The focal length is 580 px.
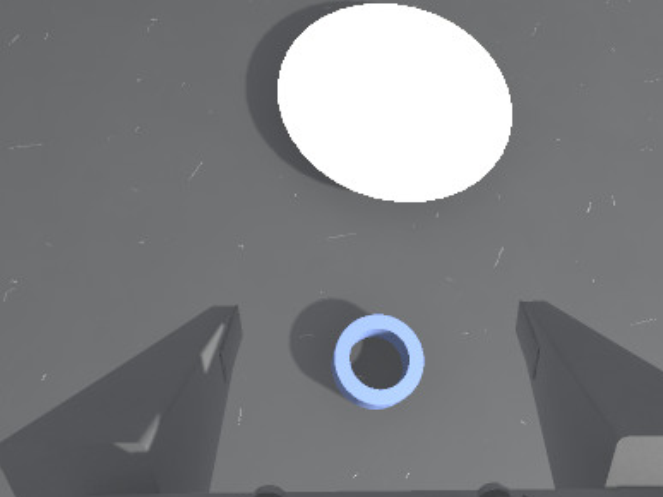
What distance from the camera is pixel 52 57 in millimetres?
376

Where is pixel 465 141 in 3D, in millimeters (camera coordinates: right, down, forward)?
(88, -70, 370)

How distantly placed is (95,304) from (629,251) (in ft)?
1.06

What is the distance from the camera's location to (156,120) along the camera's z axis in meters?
0.37

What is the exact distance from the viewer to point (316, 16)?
0.41 metres

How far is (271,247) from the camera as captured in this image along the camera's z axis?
0.34m

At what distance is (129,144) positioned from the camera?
35.8 centimetres

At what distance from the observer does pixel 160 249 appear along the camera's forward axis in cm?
33.5

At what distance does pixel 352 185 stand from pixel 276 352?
0.10 metres

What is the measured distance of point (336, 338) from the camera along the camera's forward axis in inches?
12.77

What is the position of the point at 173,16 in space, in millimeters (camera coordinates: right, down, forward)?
(-107, -158, 397)

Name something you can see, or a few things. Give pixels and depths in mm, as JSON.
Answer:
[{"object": "plate", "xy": [394, 101], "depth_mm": 383}]

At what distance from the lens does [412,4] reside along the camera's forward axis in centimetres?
42.2
